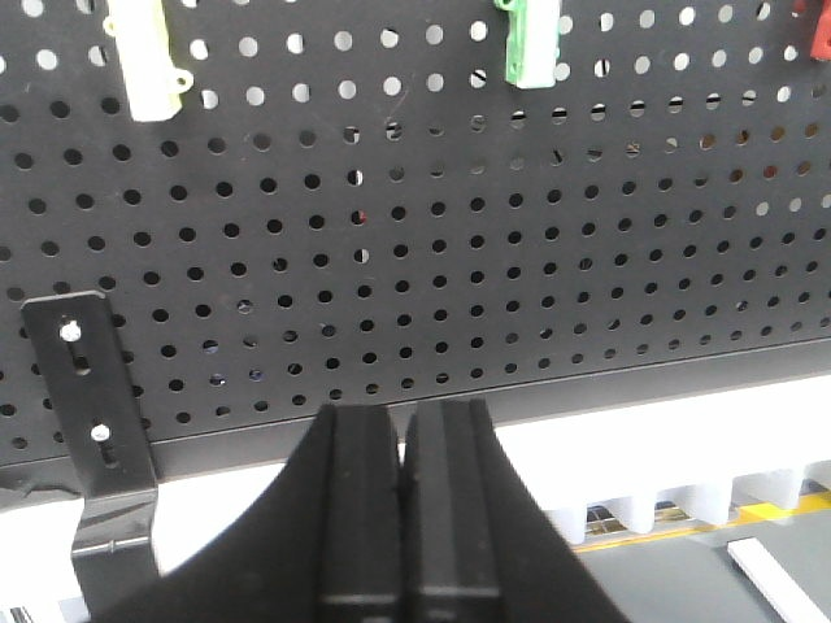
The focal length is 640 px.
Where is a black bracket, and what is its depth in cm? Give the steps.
Position in the image: (70, 330)
Opposite edges: (71, 455), (147, 440)
Apparent span = sqrt((147 - 71)**2 + (455 - 440)**2) = 77 px
True span ~ 3.1 cm
Distance from the camera = focal length * true span / apparent span = 640 * 3.1 / 77 = 25.8 cm
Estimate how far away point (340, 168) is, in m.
0.242
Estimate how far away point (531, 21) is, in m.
0.219
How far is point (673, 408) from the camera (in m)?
0.312
